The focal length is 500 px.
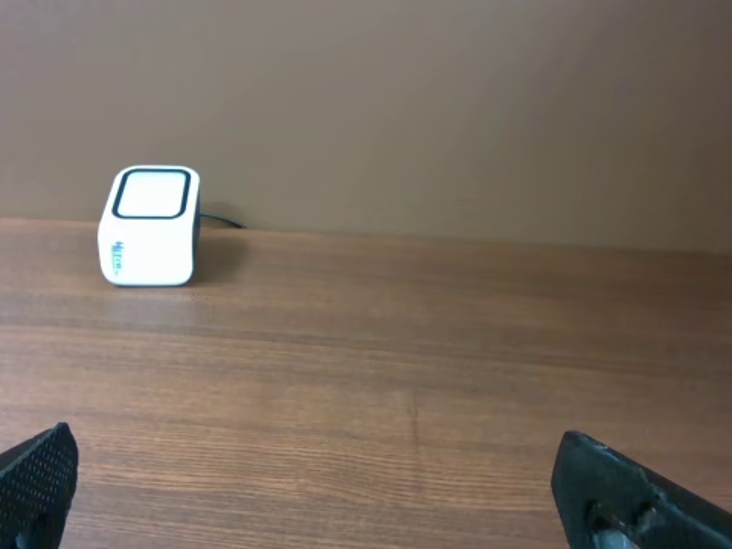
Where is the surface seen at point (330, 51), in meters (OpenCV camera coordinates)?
(-0.040, -0.242, 0.533)

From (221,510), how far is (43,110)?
513 mm

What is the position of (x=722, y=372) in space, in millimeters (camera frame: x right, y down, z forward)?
(297, 83, 445)

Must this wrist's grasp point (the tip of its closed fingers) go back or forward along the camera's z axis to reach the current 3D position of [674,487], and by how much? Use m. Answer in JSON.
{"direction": "back", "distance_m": 0.019}

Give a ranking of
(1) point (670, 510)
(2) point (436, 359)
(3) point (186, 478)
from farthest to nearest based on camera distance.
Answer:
(2) point (436, 359) > (3) point (186, 478) > (1) point (670, 510)

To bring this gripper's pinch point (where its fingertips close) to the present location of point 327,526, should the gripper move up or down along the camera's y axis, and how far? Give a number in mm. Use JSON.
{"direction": "down", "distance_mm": 104}

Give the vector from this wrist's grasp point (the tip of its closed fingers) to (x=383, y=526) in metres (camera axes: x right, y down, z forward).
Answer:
(0.019, 0.105, 0.181)

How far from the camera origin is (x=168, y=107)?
54.8 centimetres

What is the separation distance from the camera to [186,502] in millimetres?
272

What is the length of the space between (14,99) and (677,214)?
0.812 m

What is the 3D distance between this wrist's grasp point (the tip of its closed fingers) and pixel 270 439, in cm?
24.4

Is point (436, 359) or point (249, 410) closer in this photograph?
point (249, 410)

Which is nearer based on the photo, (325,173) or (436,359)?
(436,359)

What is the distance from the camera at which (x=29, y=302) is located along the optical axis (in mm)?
428

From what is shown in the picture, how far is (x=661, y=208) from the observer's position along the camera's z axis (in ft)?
2.130

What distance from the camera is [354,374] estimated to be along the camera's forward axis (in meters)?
0.389

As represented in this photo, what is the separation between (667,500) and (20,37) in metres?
0.665

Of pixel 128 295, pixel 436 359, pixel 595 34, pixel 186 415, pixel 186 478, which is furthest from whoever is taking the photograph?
pixel 595 34

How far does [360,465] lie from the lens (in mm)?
311

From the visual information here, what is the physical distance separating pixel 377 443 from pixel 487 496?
0.073 m

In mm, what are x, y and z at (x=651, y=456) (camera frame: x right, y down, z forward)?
(189, 121, 348)

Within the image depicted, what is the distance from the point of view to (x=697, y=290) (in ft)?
1.906

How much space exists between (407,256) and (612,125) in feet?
0.909

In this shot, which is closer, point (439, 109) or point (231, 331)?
point (231, 331)

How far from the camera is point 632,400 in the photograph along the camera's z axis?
0.400 m

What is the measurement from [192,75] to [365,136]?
206 millimetres

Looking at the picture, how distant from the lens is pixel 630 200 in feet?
2.102
